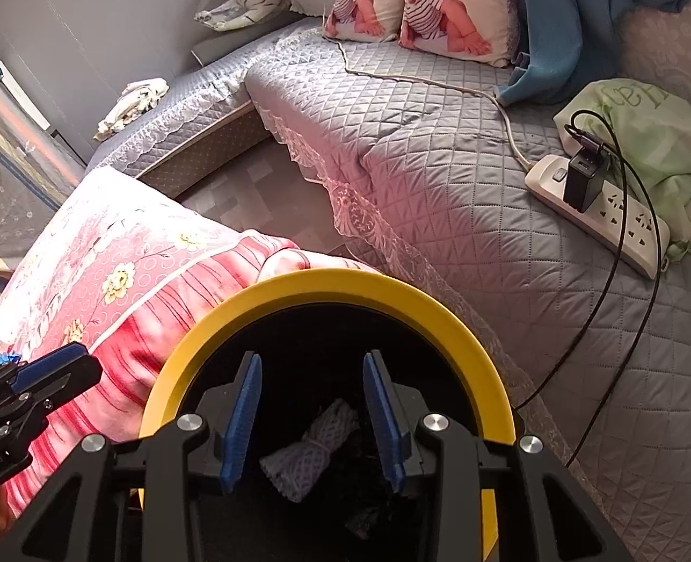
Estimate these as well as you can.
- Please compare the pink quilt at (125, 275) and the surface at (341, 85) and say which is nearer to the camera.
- Going with the pink quilt at (125, 275).
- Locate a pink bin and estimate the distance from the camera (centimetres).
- I can't tell, because I don't see any pink bin.
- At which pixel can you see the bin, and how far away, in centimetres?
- (455, 340), 18.9 centimeters
